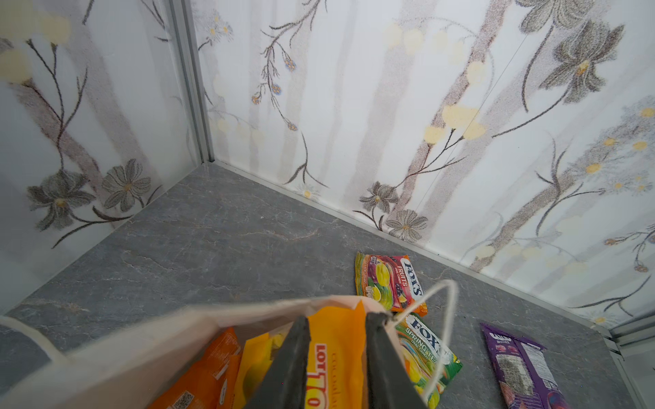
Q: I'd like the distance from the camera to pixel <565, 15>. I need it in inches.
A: 12.7
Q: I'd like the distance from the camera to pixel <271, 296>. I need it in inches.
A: 17.6
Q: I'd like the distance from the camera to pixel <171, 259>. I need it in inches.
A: 17.5
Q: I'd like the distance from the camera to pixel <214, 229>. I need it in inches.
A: 20.2
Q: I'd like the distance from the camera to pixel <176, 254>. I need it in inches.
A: 17.9
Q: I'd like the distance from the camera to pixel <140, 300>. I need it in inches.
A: 15.3
